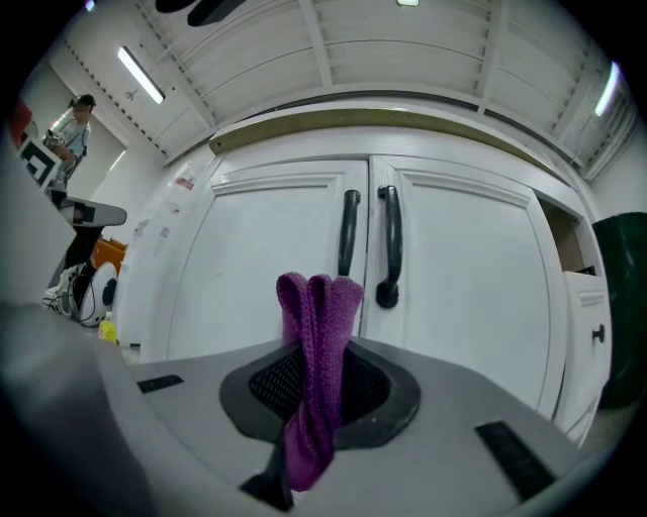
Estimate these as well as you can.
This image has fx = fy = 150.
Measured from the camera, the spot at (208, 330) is 13.8 centimetres away.
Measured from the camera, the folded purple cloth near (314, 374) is 7.8 centimetres away.
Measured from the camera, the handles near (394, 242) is 10.5 centimetres away.
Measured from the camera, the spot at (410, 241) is 12.7 centimetres away.
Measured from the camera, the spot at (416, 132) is 17.8 centimetres away.
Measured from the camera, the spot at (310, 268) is 13.8 centimetres away.
